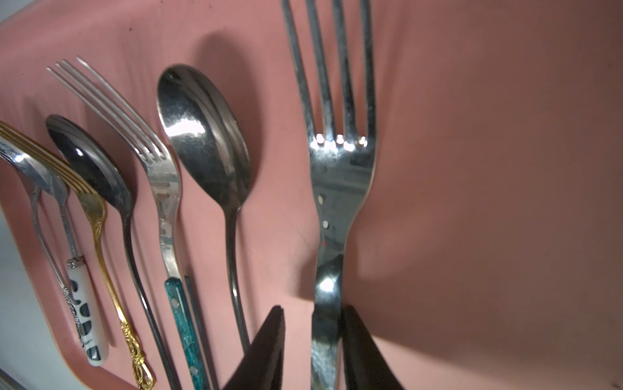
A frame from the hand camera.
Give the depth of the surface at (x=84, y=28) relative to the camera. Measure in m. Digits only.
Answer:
0.11
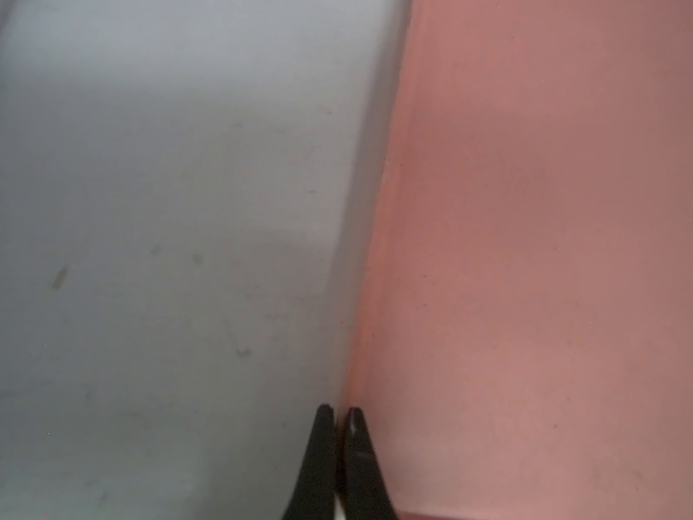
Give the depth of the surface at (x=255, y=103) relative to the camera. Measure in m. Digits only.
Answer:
0.10
